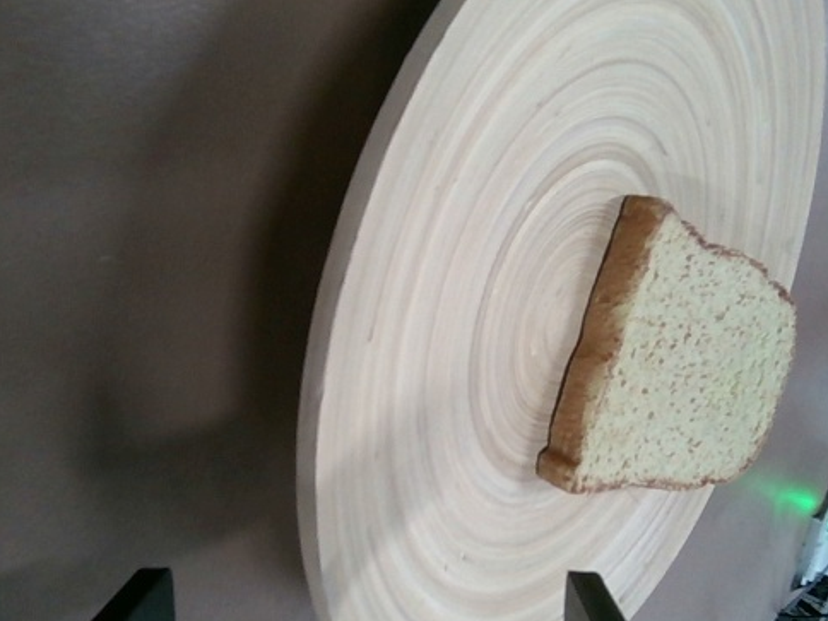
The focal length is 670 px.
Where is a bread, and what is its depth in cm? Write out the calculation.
Location: (681, 361)
Opposite edges: (640, 485), (717, 247)
Size in pixels = √((717 − 640)² + (485 − 247)²) = 250 px
Physical size ≈ 10.6 cm
Distance from the camera = focal length × physical size ÷ size in pixels = 670 × 10.6 ÷ 250 = 28.4 cm
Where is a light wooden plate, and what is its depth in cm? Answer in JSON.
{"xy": [582, 74], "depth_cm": 20.3}
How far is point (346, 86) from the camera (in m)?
0.166
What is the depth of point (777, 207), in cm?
31.6
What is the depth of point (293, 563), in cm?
20.5
